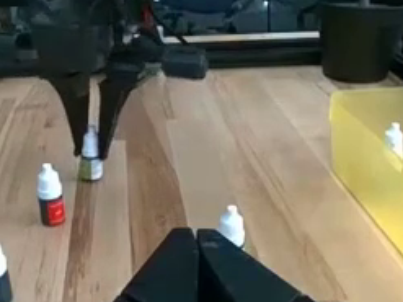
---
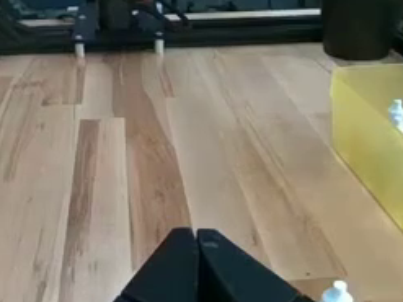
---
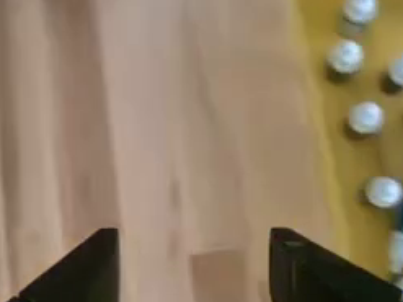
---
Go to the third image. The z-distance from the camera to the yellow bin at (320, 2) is 38.9 centimetres.
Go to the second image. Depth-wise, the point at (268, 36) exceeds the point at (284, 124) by 24.4 centimetres.
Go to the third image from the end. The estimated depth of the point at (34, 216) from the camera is 40.6 centimetres.
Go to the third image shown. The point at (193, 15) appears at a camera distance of 40.1 centimetres.
